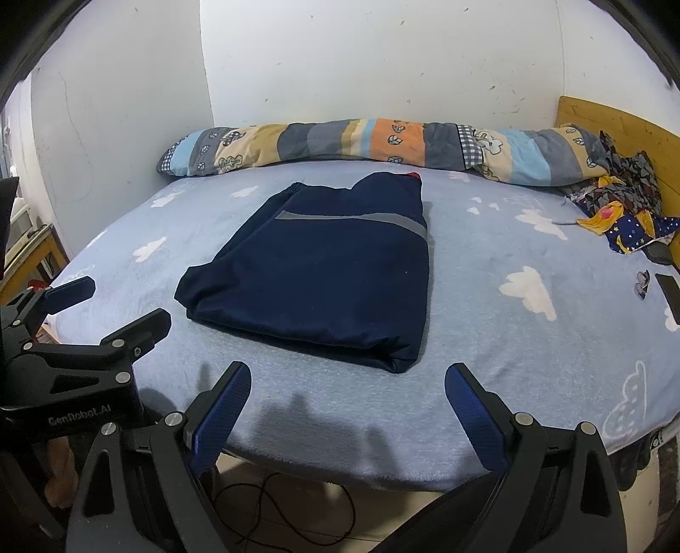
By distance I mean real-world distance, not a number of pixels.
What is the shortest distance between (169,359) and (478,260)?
41.9cm

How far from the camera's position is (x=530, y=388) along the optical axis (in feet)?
0.63

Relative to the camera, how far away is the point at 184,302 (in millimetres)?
251

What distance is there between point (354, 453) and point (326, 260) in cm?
19.2

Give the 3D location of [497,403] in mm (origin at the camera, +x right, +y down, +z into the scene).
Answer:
(53, 39, 74)

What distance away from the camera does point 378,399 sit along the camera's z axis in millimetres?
214

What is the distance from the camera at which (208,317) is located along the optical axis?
249 mm

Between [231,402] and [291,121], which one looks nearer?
[231,402]

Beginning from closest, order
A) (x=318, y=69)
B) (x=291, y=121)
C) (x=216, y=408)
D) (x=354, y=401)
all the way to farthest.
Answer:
(x=216, y=408) → (x=354, y=401) → (x=318, y=69) → (x=291, y=121)

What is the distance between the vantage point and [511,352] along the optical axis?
223 mm

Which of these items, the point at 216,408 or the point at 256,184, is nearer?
the point at 216,408

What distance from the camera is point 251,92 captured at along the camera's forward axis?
3.282ft

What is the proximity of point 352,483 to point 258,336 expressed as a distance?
0.574 ft

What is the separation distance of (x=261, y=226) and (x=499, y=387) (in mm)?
336

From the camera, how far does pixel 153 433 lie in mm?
54

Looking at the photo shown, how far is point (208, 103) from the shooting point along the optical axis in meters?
1.02

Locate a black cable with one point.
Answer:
[276, 506]

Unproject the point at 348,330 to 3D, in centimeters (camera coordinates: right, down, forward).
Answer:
(0.2, 3.2, 21.4)
